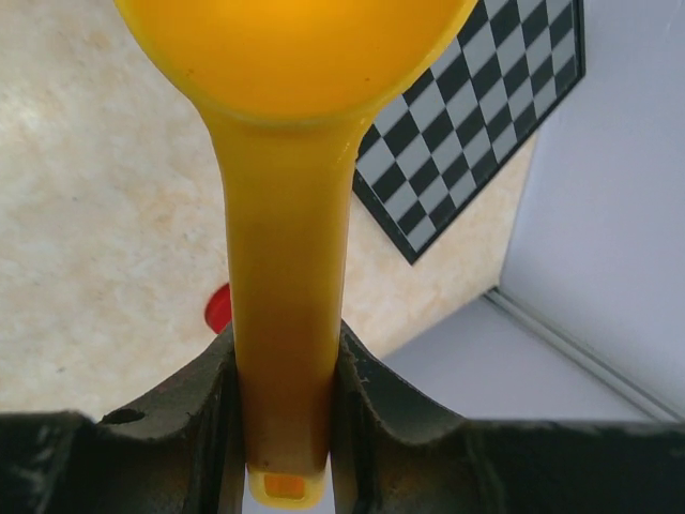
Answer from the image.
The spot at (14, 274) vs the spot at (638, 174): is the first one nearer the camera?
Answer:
yes
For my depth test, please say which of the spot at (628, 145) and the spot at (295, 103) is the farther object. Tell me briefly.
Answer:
That's the spot at (628, 145).
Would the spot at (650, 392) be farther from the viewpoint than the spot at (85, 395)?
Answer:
yes
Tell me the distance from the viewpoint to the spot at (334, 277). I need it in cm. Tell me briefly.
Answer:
Roughly 9 centimetres.
